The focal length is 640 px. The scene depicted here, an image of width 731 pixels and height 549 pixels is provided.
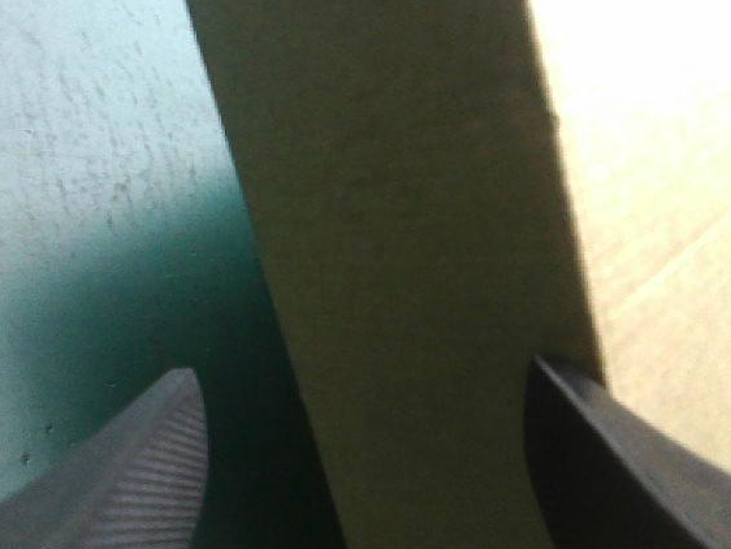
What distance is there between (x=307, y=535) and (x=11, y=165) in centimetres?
21.1

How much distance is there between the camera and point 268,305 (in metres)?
0.33

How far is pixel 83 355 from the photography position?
0.27 metres

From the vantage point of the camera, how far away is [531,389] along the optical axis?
0.12 meters

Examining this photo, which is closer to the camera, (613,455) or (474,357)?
(613,455)

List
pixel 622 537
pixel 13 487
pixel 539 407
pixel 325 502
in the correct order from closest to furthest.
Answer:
pixel 622 537, pixel 539 407, pixel 13 487, pixel 325 502

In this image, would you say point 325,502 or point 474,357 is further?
point 325,502

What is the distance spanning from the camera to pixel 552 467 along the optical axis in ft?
0.35

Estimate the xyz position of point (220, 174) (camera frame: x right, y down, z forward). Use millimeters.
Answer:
(-75, -52, 331)

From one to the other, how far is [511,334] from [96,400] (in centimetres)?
20.0

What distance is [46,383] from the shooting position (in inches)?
10.07

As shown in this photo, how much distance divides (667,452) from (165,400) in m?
0.07

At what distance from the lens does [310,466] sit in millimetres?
321

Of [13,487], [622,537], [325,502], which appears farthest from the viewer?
[325,502]

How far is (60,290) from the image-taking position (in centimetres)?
26.7

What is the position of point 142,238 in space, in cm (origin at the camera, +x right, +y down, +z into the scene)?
(-10.3, -1.7, 29.5)

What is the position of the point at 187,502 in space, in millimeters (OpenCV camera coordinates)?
(-29, 38, 109)

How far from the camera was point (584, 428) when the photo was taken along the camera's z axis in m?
0.09

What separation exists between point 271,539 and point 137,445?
0.757ft

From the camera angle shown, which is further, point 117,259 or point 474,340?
point 117,259

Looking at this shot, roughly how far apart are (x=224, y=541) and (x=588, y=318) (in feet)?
0.74

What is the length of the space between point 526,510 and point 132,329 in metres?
0.20

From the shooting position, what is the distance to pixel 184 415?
0.345 feet
